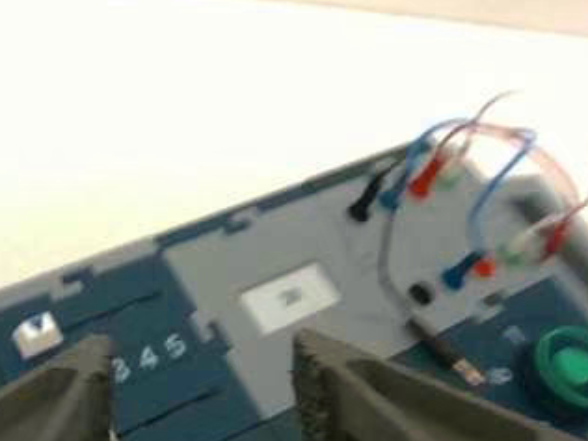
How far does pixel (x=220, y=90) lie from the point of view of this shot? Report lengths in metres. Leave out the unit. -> 0.604
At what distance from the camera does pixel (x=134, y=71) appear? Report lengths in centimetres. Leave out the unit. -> 58.8
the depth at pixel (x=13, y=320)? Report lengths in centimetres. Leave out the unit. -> 34.9
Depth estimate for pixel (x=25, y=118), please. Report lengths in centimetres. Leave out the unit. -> 53.1
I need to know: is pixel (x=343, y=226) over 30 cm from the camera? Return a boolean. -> true
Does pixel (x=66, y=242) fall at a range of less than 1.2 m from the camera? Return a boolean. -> true
